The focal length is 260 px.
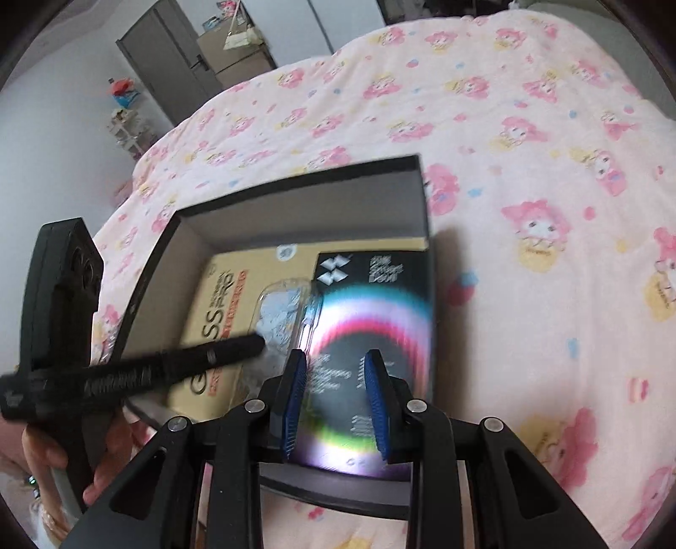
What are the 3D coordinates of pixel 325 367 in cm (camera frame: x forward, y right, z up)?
(18.9, -0.6, -5.9)

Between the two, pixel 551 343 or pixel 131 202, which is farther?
pixel 131 202

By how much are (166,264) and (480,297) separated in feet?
1.129

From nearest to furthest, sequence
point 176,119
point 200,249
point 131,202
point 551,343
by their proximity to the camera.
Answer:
point 551,343
point 200,249
point 131,202
point 176,119

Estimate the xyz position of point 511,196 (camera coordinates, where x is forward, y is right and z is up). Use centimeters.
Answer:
(23.2, 20.0, 10.4)

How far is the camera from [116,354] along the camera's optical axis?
201mm

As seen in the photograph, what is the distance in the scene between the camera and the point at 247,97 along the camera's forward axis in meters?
0.635

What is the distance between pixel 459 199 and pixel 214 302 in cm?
31.4

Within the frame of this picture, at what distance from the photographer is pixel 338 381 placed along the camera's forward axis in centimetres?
17.8

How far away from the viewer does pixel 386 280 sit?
20.8 cm

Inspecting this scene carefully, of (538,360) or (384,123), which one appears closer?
(538,360)

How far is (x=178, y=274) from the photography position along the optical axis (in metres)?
0.292

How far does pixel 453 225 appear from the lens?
0.812ft

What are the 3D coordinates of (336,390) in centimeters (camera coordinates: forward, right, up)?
(17.5, 0.1, -7.2)

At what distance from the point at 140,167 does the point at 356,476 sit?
1.390 meters

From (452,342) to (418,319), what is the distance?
0.039 m

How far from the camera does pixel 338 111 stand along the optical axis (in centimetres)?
48.8

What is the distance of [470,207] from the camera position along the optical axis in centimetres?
25.1

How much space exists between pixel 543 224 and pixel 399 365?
20.6cm

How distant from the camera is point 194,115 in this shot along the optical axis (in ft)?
2.439

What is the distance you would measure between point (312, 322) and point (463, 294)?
0.131 metres

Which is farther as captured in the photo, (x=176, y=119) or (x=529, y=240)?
(x=176, y=119)

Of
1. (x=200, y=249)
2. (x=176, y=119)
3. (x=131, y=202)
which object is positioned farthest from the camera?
(x=176, y=119)
